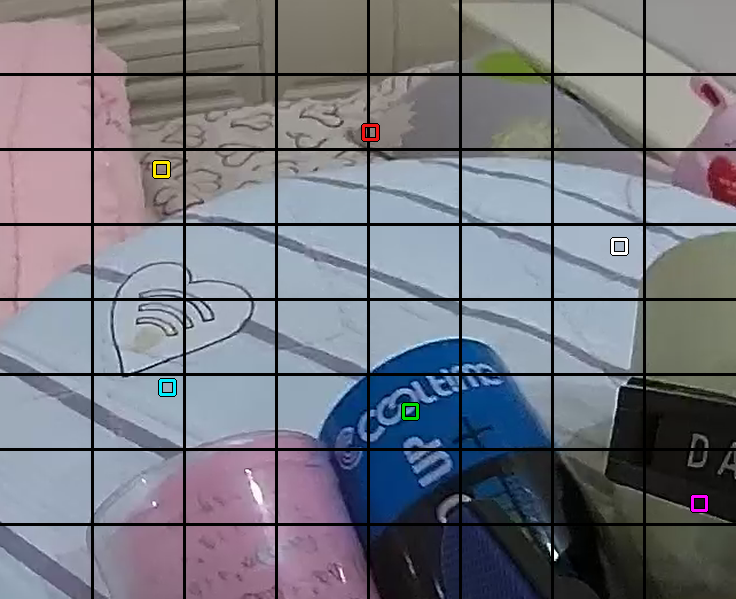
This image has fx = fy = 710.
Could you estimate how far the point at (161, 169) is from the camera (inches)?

Estimated at 50.5 inches.

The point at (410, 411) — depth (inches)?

Around 7.5 inches.

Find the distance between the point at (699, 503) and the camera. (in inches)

It's roughly 5.1 inches from the lens.

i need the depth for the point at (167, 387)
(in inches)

Estimated at 10.3 inches.

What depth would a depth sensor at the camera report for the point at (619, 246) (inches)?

The depth is 14.5 inches.

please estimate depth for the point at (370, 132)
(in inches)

Looks like 54.0 inches.

